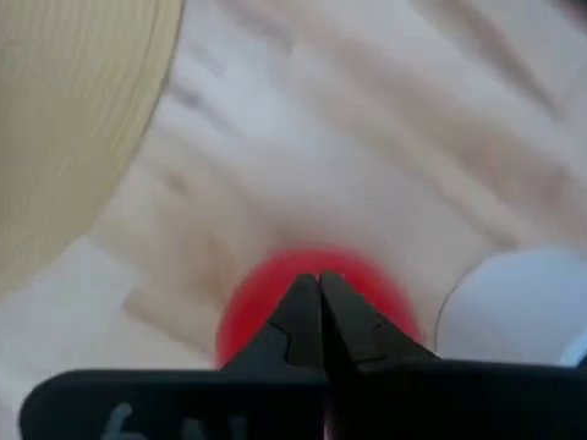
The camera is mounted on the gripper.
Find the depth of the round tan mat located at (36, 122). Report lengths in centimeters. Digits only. 17.1
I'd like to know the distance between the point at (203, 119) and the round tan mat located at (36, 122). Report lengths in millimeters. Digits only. 75
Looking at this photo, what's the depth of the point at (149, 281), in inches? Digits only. 7.3
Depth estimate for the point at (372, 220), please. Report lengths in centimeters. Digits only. 19.5
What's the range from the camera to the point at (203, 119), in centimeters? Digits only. 18.0
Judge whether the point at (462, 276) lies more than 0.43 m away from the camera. no
